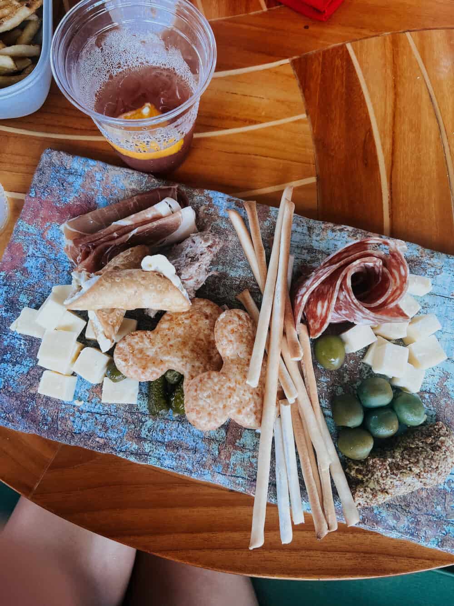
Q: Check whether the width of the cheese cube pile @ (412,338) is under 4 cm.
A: no
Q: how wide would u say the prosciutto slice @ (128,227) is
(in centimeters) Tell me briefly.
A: Width-wise, the prosciutto slice @ (128,227) comes in at 2.9 cm.
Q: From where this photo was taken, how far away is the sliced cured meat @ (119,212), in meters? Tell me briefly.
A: Measured from the camera, the sliced cured meat @ (119,212) is 0.378 m away.
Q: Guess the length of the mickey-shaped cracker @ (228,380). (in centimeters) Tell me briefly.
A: Measured end to end, the mickey-shaped cracker @ (228,380) is approximately 7.0 cm.
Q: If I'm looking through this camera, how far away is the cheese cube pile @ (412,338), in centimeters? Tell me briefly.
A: The cheese cube pile @ (412,338) has a depth from the camera of 36.7 cm.
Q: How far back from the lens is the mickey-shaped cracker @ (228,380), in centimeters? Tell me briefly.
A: The estimated depth of the mickey-shaped cracker @ (228,380) from the camera is 33.4 cm.
